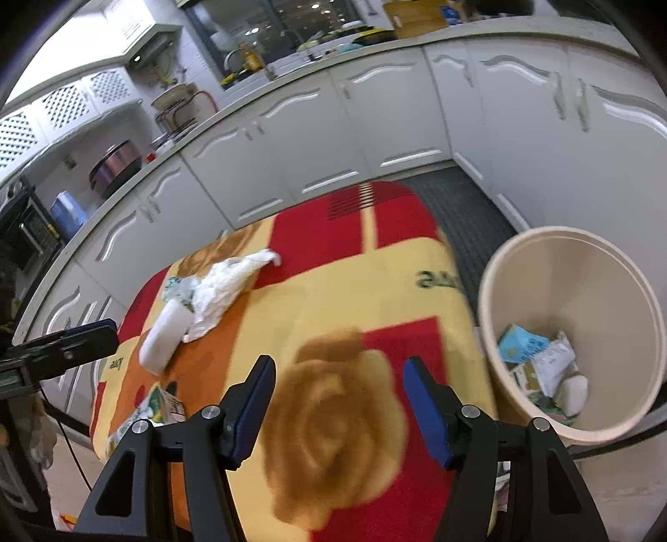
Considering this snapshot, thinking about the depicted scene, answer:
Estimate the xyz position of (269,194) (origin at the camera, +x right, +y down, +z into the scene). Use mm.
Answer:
(-375, -585, 1357)

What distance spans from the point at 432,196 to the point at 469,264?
1.550 feet

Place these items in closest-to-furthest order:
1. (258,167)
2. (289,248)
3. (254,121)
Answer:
(289,248) → (254,121) → (258,167)

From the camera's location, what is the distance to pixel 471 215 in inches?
35.94

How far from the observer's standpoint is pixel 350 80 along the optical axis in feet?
2.847

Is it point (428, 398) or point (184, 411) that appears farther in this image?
point (184, 411)

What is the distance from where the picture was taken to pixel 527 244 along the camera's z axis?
9.96 inches

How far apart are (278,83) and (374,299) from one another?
121.2cm

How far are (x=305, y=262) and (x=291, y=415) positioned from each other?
15.1 centimetres

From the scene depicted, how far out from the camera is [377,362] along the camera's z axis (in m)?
0.165

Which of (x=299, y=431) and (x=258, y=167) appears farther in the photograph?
(x=258, y=167)

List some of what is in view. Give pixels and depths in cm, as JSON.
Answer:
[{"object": "trash bin", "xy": [542, 267], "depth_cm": 27.4}, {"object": "blanket", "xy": [342, 292], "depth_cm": 21.5}, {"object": "tissue", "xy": [225, 283], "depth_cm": 24.3}, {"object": "blue packet", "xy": [521, 341], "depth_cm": 35.0}]

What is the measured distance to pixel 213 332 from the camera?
0.253 m

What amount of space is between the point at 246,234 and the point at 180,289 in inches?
5.26

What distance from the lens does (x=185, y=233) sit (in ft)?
3.636

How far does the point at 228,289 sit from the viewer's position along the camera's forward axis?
0.801ft

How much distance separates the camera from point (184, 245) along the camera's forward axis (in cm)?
109.1

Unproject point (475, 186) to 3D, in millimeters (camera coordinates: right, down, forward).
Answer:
(662, -523, 1011)
